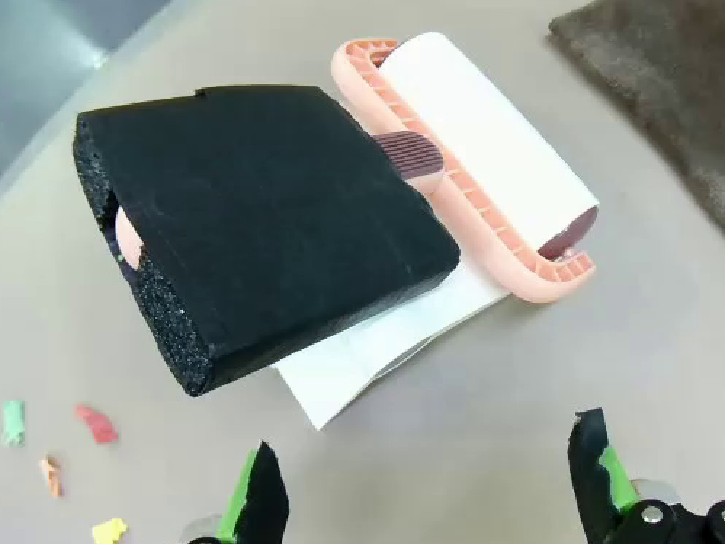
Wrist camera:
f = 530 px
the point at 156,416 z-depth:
26.1 centimetres
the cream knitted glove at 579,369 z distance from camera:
cream knitted glove not visible
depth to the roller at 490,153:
19.1 centimetres
